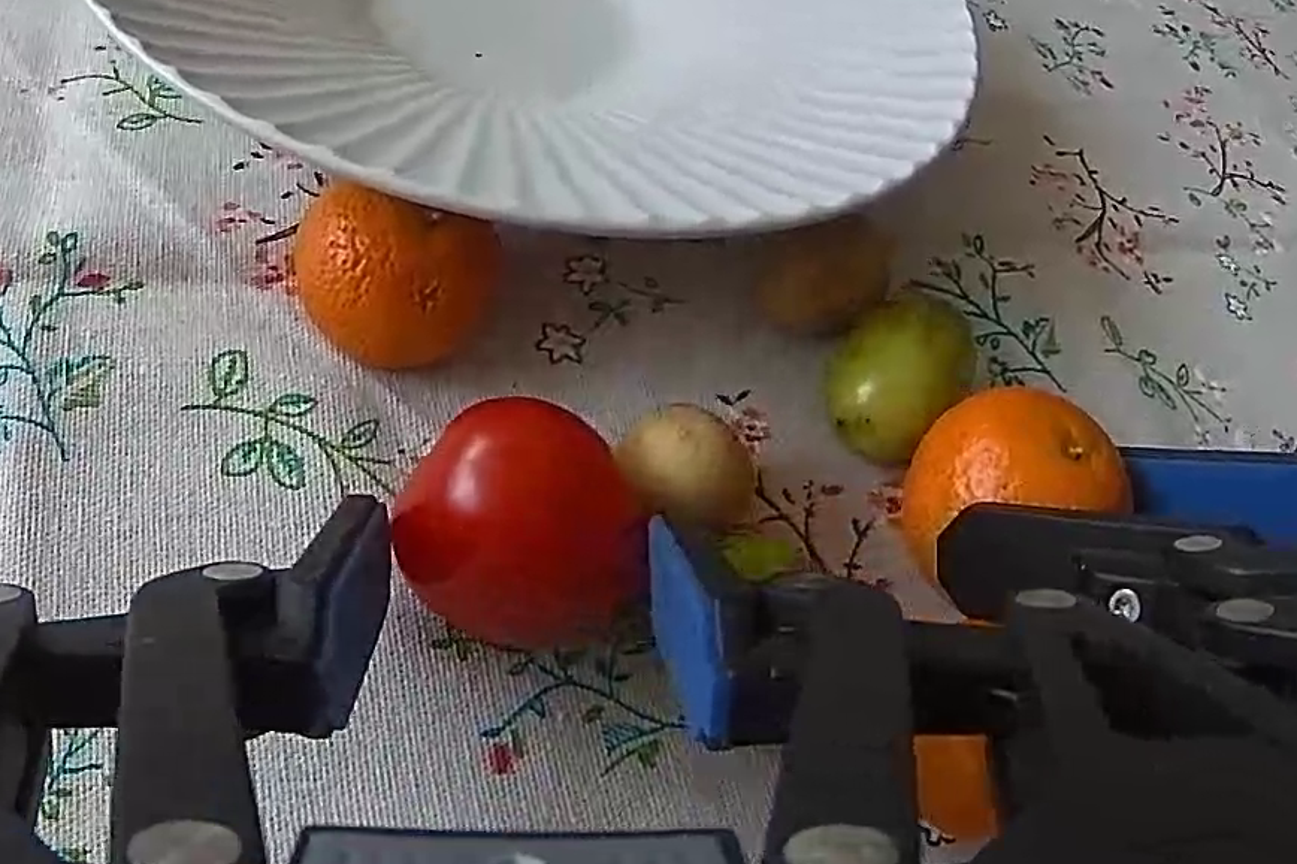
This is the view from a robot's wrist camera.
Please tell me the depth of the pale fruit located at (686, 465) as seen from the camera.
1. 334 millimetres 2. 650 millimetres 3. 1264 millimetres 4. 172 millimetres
4

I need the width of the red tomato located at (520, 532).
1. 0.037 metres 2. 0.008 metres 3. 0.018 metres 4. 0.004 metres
1

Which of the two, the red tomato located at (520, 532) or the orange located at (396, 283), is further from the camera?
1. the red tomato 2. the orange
2

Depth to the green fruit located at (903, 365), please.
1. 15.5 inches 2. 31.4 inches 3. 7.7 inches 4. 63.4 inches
3

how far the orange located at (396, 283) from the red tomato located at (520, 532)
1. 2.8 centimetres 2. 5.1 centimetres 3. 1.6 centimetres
2

